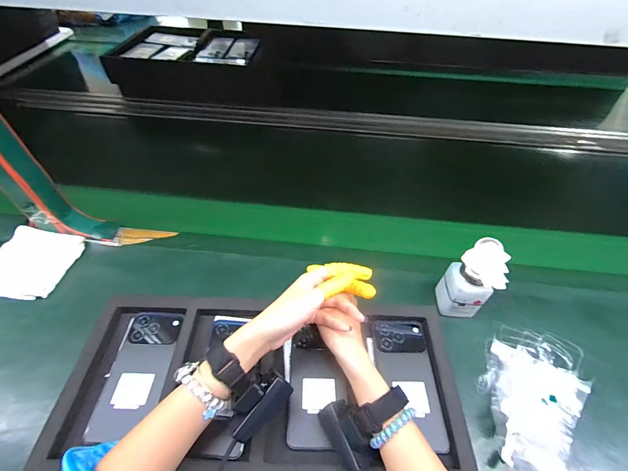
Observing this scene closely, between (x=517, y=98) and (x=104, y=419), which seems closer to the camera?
(x=104, y=419)

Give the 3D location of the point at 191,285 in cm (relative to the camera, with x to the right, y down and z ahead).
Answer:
(-21.0, 8.6, 54.3)

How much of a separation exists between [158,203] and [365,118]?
82.7 centimetres

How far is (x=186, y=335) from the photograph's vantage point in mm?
435

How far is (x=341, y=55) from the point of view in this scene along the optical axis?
1.438 metres

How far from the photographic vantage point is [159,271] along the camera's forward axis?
535 mm

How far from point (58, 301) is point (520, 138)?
4.071 feet

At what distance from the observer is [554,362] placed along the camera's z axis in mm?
456

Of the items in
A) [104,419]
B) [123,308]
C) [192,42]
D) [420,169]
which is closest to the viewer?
[104,419]

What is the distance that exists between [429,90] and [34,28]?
1601 mm

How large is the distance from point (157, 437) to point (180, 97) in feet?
3.605

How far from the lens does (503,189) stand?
103.9cm

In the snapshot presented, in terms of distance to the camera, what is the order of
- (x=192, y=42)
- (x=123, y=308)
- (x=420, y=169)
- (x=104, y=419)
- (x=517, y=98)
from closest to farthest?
(x=104, y=419)
(x=123, y=308)
(x=192, y=42)
(x=420, y=169)
(x=517, y=98)

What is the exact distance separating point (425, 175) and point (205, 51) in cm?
83.9

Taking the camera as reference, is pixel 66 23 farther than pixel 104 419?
Yes

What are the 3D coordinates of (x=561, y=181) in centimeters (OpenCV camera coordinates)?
(71.4, -15.6, 91.4)

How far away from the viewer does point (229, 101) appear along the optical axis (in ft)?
4.062

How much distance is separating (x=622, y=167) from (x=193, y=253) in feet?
3.461

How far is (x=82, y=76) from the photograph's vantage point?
1.334 metres

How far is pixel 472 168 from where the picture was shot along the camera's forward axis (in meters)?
1.084

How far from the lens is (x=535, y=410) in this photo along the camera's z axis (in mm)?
407

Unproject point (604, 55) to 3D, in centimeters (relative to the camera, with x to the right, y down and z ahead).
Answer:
(114.6, -71.1, 124.8)

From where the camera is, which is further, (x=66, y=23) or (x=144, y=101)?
(x=66, y=23)
